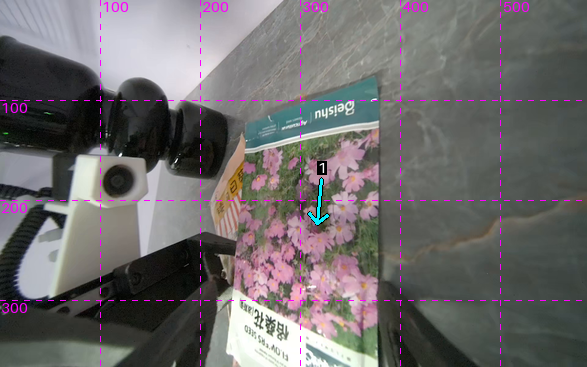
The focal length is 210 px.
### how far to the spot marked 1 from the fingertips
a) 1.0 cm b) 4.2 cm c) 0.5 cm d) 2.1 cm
b)

